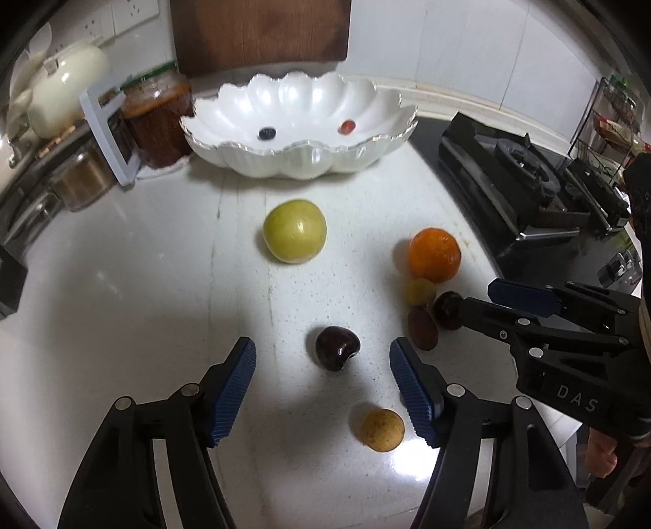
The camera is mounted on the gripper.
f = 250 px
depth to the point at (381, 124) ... 28.8 cm.
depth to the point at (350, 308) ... 18.2 cm.
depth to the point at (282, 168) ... 20.2 cm.
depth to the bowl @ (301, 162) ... 19.2 cm.
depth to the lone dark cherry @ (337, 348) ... 14.6 cm.
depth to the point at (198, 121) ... 24.1 cm.
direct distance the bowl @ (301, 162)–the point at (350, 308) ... 12.4 cm.
